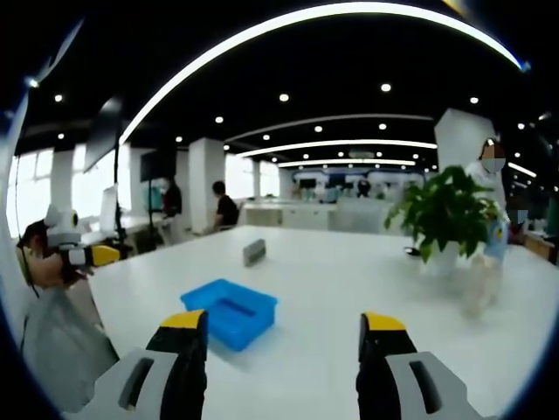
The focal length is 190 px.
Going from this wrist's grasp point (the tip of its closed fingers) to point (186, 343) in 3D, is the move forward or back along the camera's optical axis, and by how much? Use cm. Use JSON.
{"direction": "back", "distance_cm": 3.7}

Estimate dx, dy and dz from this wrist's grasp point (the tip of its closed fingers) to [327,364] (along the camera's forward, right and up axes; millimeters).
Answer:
(91, 66, -153)

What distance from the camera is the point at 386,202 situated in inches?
56.75

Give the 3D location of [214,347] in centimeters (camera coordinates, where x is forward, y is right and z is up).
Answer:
(25.0, -11.5, -21.2)

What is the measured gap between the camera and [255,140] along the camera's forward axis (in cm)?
478.1

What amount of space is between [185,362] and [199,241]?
0.977m

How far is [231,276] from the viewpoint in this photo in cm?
54.2

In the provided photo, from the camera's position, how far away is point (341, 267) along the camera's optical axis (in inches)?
23.47

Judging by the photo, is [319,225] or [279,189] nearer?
[319,225]

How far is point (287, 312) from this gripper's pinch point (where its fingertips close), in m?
0.273

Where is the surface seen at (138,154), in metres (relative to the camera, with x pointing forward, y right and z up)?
(3.099, -3.302, 1.585)

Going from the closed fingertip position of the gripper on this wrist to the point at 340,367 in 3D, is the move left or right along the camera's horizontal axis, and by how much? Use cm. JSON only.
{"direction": "right", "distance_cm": 8.3}

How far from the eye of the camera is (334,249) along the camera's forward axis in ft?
2.586

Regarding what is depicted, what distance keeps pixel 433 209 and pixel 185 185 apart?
4923mm

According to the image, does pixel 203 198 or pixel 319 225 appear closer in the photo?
pixel 319 225

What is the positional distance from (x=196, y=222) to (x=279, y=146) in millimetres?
3033

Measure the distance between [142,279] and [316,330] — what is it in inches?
21.49

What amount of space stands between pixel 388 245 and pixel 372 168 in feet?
15.351

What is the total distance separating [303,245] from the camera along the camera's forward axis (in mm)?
867

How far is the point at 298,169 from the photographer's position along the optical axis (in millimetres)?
5685

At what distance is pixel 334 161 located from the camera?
5.101 meters

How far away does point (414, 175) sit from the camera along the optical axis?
4125 millimetres

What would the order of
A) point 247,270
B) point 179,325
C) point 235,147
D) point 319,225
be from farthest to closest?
point 235,147 → point 319,225 → point 247,270 → point 179,325

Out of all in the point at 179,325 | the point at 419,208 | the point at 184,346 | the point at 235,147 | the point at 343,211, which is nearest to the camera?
the point at 184,346

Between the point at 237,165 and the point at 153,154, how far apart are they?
394.5cm

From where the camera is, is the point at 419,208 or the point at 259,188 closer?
the point at 419,208

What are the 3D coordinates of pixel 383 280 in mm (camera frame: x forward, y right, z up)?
(471, 300, -168)
